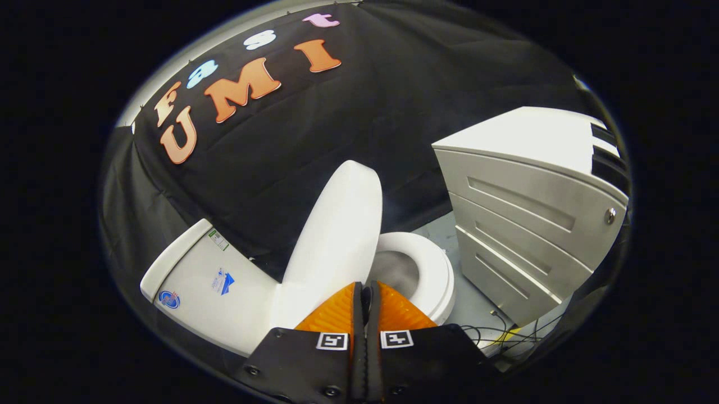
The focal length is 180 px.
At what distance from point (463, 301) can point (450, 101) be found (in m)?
1.233

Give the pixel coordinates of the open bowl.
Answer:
(396, 269)

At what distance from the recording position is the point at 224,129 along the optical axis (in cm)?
70.1

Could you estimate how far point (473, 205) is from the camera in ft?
1.172

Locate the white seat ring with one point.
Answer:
(435, 269)

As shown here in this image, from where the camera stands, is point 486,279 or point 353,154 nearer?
point 486,279

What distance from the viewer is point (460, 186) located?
0.366m

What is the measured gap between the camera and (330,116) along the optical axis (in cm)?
85.6

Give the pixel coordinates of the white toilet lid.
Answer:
[337, 224]

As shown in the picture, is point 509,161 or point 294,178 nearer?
point 509,161

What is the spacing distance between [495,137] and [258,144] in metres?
1.035

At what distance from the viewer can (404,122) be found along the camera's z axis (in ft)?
3.134

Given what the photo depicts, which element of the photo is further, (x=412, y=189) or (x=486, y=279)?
(x=412, y=189)

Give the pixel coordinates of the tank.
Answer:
(208, 286)

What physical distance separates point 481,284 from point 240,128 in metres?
1.367

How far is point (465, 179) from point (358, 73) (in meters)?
0.932

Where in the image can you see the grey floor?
(444, 233)

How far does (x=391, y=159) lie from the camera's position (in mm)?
1056

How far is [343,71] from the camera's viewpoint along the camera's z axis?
0.729 m

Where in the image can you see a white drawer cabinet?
(528, 213)

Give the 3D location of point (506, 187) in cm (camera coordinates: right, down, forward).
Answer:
(23.2, -3.2, 22.6)

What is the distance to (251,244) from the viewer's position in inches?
42.96

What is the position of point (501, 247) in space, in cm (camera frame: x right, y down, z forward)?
(31.1, 11.2, 31.0)
